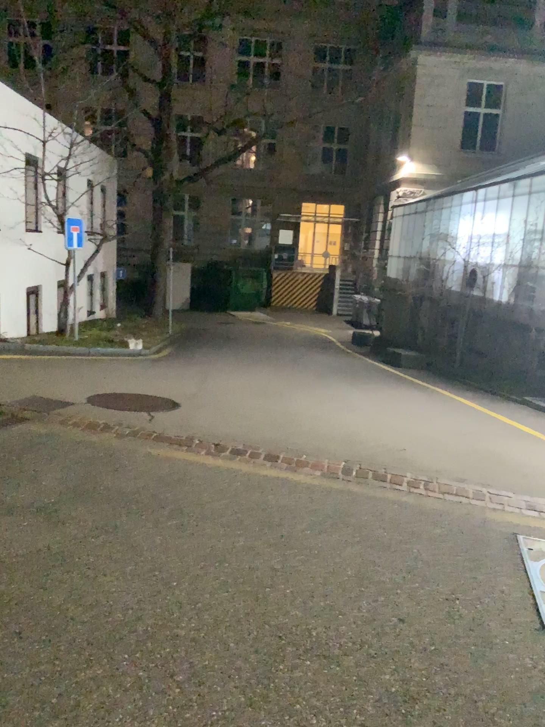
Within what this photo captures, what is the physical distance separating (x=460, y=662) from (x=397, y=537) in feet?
3.93

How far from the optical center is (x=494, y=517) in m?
4.27

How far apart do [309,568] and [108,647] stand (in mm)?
1220

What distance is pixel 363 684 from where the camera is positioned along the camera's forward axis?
2443mm

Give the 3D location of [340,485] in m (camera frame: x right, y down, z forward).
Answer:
(0.53, 0.99, 4.61)

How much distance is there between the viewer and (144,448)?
16.1 ft

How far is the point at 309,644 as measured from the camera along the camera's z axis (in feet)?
8.73

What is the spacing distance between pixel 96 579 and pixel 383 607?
1.43 m

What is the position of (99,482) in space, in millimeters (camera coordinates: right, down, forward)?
(-1181, 874, 4148)

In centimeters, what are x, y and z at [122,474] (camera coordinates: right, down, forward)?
(-107, 85, 434)

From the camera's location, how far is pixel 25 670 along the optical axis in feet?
7.63

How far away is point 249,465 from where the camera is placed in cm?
480

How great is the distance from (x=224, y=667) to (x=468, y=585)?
4.97ft

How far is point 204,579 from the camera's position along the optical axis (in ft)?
10.2

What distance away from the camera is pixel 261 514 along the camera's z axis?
13.0 ft

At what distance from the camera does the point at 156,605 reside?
283 cm
